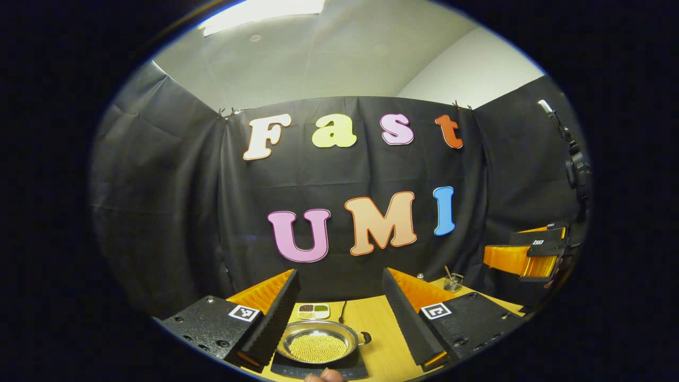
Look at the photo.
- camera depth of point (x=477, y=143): 81 cm
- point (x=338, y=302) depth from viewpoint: 74 cm
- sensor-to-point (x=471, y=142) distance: 81 cm
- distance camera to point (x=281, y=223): 77 cm
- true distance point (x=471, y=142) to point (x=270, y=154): 123 cm
